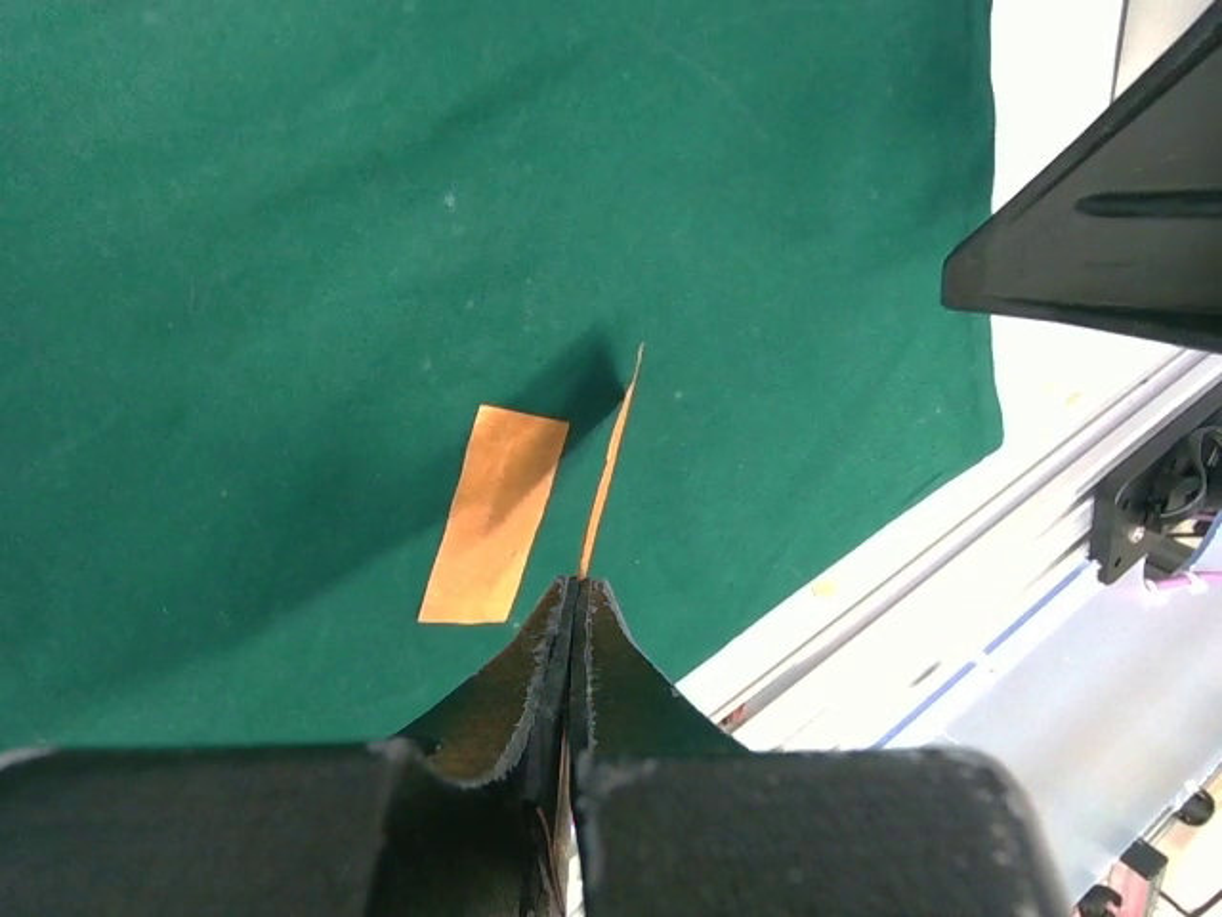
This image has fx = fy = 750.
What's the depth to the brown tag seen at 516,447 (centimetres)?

18.0 centimetres

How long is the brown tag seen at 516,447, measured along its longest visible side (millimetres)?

57 millimetres

